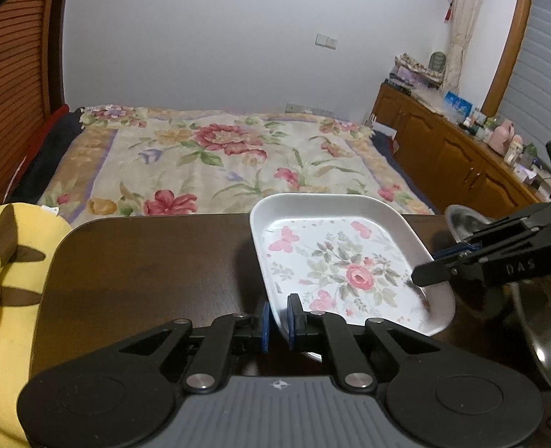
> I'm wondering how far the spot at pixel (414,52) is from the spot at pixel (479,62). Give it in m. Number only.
0.60
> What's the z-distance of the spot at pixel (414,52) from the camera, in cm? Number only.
173
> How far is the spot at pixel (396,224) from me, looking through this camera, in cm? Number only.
24
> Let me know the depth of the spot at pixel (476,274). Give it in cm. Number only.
15
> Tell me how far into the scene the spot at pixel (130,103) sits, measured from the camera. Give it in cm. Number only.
161
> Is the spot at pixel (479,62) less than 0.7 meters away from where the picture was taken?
no
